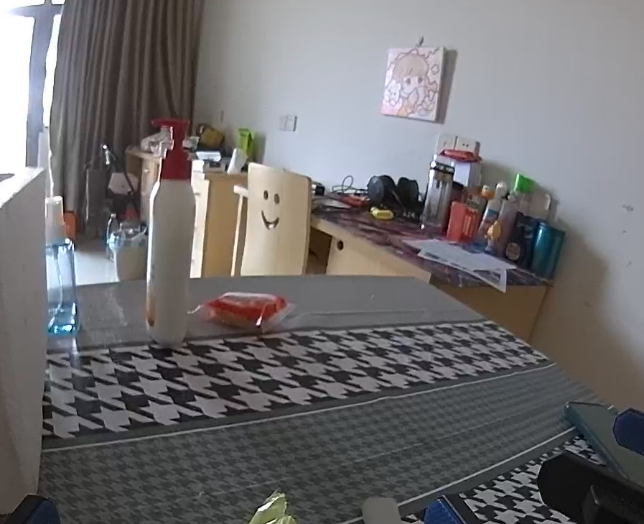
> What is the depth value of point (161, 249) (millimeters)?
354
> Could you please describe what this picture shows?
A room with a houndstooth-patterned table in front holding a white pump bottle and a red packet, and behind it a cluttered desk, a chair with a smiling face and a small picture on the wall.
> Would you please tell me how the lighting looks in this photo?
Bright daylight comes in from the left, while the rest of the room is more softly lit.
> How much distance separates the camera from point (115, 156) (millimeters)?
3251
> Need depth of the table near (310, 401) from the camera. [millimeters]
337
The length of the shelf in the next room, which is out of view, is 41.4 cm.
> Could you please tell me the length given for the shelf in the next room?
41.4 cm
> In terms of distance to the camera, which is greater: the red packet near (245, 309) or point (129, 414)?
red packet near (245, 309)
